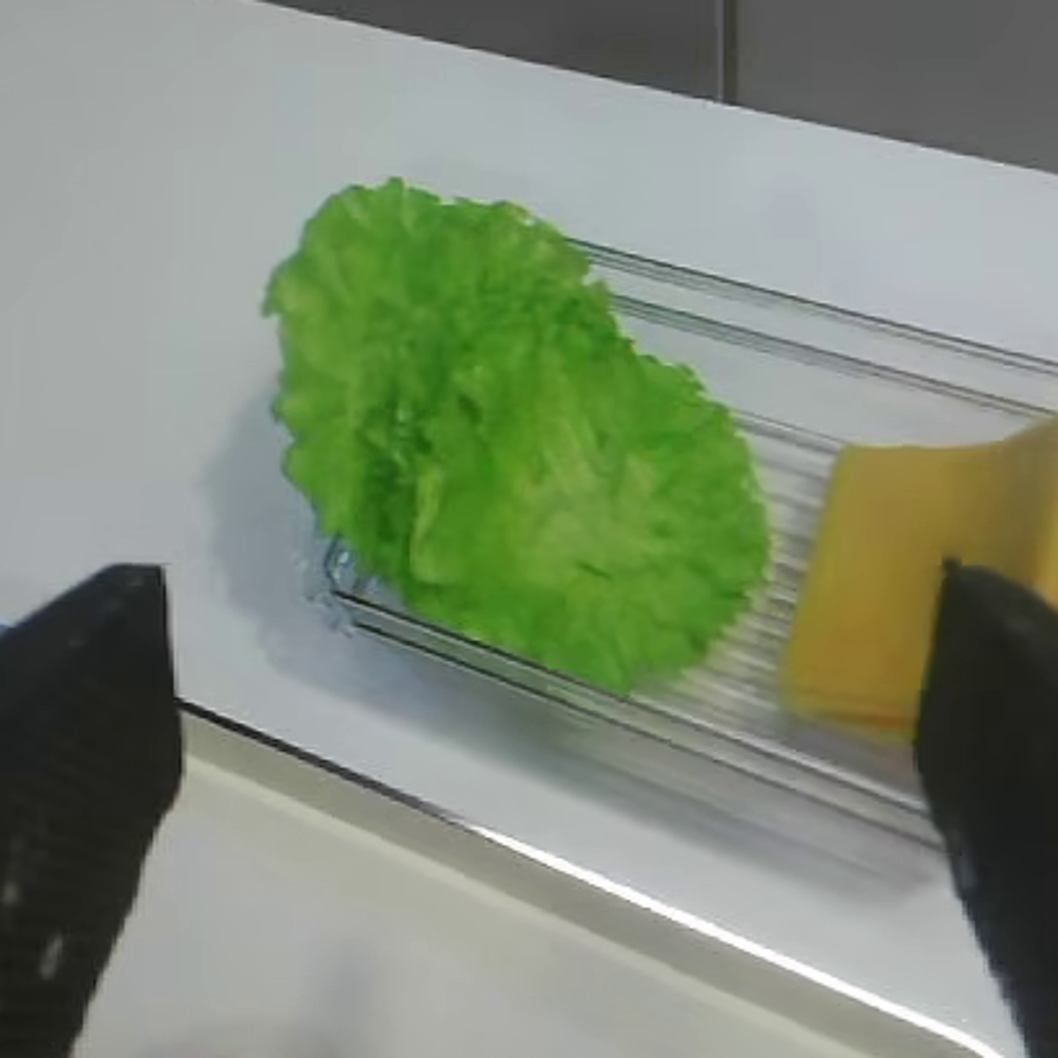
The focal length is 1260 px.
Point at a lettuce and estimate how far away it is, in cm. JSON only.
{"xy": [543, 481], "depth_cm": 37.9}
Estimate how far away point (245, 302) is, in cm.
48.9
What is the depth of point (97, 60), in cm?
57.1
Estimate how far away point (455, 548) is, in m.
0.356
